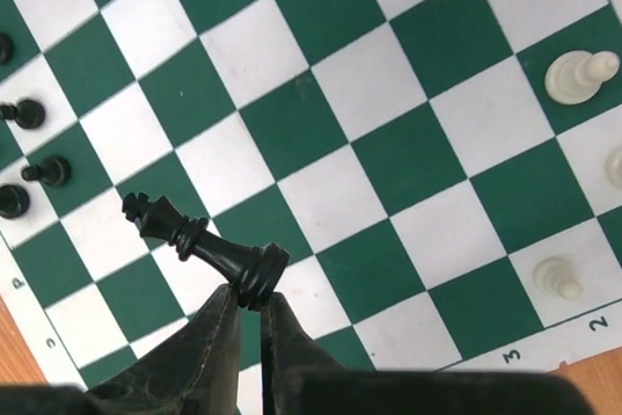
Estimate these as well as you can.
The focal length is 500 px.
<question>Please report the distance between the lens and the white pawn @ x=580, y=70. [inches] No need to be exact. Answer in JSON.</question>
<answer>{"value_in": 7}</answer>
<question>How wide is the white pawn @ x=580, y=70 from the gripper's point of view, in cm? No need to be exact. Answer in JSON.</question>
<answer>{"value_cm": 2}</answer>
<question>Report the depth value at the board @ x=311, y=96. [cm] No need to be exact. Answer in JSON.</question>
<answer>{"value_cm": 22}</answer>
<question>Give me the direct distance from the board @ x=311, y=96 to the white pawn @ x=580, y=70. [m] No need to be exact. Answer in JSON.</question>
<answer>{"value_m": 0.10}</answer>
